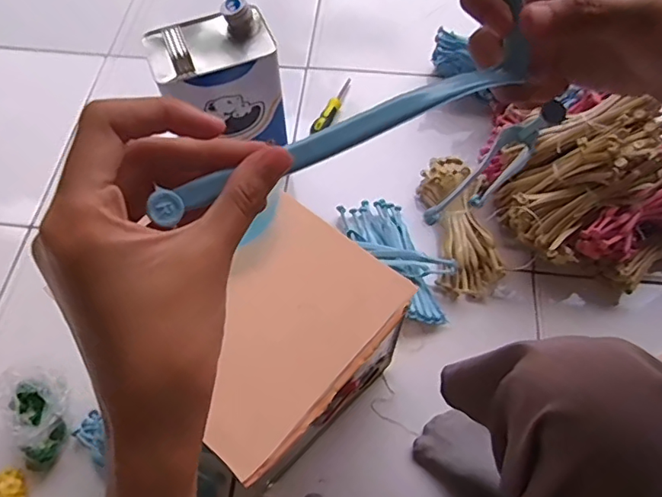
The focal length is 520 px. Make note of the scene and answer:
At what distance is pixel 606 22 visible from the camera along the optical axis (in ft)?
0.680

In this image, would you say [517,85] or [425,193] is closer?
[517,85]

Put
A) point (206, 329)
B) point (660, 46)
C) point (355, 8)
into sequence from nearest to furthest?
1. point (206, 329)
2. point (660, 46)
3. point (355, 8)

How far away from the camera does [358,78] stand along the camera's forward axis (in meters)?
0.973

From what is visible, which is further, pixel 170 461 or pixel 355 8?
pixel 355 8

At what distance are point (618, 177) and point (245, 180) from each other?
0.617 m

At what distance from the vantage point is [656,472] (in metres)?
0.310

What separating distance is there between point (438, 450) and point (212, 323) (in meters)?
0.540

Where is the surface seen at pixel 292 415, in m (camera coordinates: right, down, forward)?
(-0.034, 0.147, 0.460)

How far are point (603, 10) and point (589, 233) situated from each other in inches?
21.42

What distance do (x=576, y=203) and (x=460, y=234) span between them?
0.522 feet

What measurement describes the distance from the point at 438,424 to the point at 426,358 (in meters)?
0.090

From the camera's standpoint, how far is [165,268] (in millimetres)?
179

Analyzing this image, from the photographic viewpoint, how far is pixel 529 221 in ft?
2.353

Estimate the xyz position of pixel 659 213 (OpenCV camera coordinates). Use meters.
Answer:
(0.457, -0.049, 0.734)

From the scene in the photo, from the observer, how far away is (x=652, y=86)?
254 millimetres

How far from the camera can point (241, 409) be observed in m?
0.458

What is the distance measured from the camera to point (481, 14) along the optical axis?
0.225 meters

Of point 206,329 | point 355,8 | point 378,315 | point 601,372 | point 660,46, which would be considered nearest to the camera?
point 206,329

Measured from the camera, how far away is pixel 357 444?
0.674m

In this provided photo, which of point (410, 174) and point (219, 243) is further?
point (410, 174)

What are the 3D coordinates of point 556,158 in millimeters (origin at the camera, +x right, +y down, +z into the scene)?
(307, -123, 716)

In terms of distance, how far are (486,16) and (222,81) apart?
1.731 ft
